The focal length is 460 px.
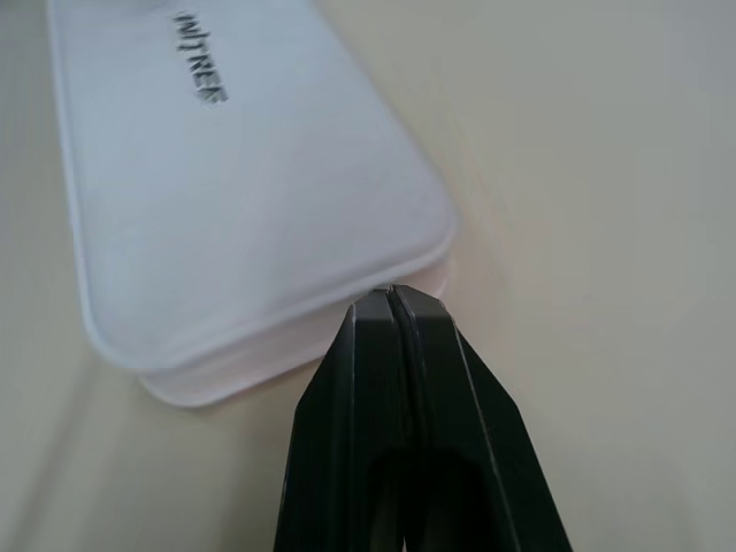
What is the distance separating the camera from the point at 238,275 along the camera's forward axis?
97 millimetres

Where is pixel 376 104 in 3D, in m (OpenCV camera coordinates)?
(0.004, -0.049, 0.128)

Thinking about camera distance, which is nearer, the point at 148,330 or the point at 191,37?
the point at 148,330

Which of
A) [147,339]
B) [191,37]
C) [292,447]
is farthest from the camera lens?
[191,37]

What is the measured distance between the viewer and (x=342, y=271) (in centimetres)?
9.7

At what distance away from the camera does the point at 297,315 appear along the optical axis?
0.094 meters

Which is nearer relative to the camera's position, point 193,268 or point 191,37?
point 193,268

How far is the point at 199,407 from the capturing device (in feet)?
0.359

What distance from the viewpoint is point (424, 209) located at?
107mm

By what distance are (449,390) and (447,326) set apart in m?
0.013

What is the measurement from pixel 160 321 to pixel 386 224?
53mm

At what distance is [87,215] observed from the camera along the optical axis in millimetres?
107

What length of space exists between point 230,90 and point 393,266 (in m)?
0.072

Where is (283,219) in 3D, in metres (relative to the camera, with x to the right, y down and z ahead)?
(-0.018, -0.013, 0.105)

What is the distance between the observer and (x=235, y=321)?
9.3 cm

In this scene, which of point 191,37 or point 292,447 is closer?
point 292,447

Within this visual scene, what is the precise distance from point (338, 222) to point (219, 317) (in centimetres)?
3.4

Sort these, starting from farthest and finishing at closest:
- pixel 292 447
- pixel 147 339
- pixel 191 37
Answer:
1. pixel 191 37
2. pixel 147 339
3. pixel 292 447

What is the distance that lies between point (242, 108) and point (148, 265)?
51 mm

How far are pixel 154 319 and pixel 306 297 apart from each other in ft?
0.104

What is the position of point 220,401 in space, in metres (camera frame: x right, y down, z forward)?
(-0.035, 0.031, 0.110)

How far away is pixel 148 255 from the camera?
10.2 cm

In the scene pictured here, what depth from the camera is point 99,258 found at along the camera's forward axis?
101 millimetres
